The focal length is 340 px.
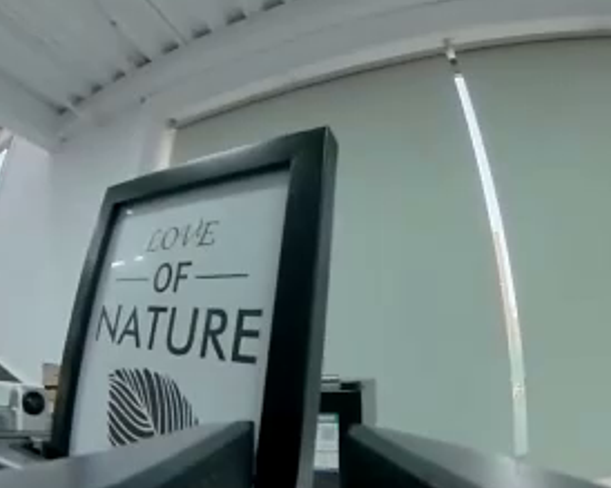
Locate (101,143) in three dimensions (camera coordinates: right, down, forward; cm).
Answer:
(-146.8, -73.8, 216.3)

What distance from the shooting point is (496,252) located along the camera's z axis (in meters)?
1.195

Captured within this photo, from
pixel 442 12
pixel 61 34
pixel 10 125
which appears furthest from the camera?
pixel 10 125

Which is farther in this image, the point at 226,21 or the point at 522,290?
the point at 226,21

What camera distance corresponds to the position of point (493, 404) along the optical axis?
1.033m

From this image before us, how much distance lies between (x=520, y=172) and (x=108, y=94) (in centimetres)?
262.7

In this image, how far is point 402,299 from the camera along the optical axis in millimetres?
1269

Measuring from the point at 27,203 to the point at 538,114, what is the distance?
11.933ft

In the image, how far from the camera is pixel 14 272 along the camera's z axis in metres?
2.231

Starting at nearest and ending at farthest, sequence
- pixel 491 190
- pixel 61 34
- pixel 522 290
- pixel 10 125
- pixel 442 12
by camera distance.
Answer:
pixel 522 290
pixel 491 190
pixel 442 12
pixel 61 34
pixel 10 125

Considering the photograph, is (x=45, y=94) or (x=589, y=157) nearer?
(x=589, y=157)

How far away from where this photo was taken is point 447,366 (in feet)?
3.717

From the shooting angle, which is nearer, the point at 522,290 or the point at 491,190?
the point at 522,290

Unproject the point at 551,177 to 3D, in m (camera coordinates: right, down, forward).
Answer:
(1.010, -0.283, 1.196)

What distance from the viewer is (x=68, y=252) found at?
1956mm

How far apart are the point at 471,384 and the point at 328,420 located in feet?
2.528

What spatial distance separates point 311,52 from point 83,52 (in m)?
1.528

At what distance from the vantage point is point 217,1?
163.0cm

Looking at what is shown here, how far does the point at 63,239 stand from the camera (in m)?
2.025

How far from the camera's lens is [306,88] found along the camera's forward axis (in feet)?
5.904

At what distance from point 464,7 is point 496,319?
1491 millimetres

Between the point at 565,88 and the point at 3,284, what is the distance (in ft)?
13.332

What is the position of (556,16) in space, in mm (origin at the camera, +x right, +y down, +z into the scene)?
(1229, -1131, 1256)
